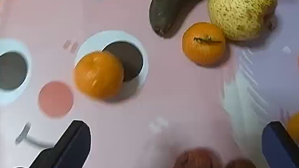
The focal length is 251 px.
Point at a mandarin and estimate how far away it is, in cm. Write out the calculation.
Pixel: (204, 43)
Opposite edges: (181, 44), (227, 44)
Apparent size = 227 - 181 = 46 px
True size: about 4.1 cm
Depth = focal length * true size / apparent size = 251 * 4.1 / 46 = 22.4 cm
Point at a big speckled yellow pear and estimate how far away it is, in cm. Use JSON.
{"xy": [242, 4], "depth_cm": 20.7}
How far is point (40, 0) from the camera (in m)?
0.236
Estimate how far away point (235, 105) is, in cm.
23.0
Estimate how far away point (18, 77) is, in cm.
20.1
